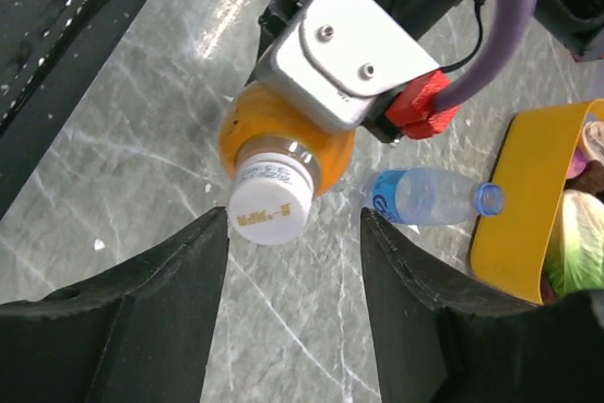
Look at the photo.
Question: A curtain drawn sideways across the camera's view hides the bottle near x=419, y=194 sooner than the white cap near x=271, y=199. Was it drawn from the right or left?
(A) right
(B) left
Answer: (A)

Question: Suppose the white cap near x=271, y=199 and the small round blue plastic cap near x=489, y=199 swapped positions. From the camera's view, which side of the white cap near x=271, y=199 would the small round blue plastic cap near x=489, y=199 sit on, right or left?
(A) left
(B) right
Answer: (A)

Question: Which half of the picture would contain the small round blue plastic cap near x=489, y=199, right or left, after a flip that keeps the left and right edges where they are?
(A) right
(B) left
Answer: (A)

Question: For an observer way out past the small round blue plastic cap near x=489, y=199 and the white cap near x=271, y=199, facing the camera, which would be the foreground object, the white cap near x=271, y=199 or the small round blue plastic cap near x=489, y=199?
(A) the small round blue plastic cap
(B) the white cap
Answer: (A)

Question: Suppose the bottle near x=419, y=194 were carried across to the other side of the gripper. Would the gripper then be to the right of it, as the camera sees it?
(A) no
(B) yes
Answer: (B)

